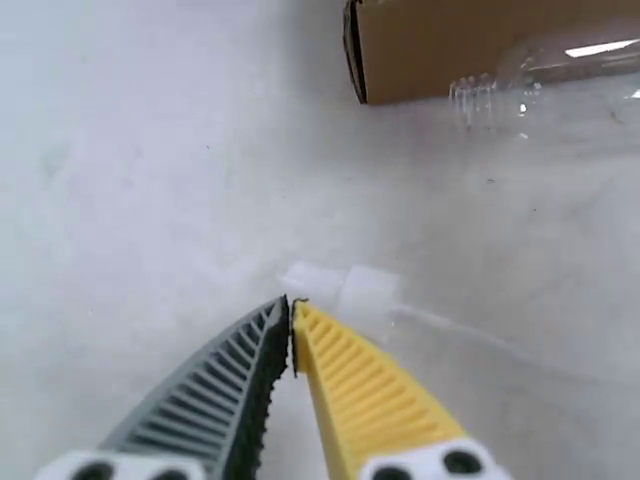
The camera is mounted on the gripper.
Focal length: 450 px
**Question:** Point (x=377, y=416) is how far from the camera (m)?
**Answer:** 0.091 metres

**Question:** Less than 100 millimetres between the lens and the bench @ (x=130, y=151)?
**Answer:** No

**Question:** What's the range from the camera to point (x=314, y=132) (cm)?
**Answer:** 20.0 centimetres

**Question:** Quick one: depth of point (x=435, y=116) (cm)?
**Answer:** 19.2 centimetres

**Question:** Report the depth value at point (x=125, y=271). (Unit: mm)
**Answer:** 186 millimetres

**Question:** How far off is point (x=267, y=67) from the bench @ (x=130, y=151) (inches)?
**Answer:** 3.0 inches

